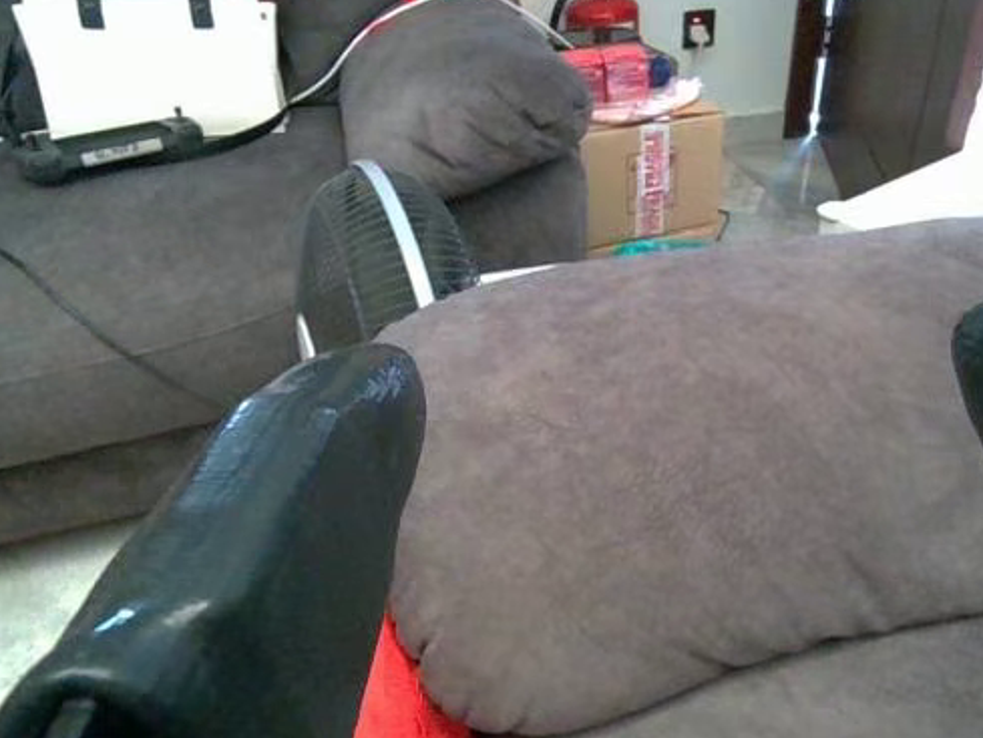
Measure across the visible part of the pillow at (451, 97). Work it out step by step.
Physical size ~ 26.0 cm
Edge pixels: (346, 142), (555, 53)
Apparent size = sqrt((555 - 346)**2 + (142 - 53)**2) = 227 px
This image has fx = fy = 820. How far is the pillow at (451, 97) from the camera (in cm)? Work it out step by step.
Distance = focal length * physical size / apparent size = 820 * 26.0 / 227 = 93.9 cm
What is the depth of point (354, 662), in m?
0.076
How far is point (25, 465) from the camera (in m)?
0.982
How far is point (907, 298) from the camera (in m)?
0.510
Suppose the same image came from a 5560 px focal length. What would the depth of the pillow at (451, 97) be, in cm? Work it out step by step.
Distance = focal length * physical size / apparent size = 5560 * 26.0 / 227 = 636.8 cm
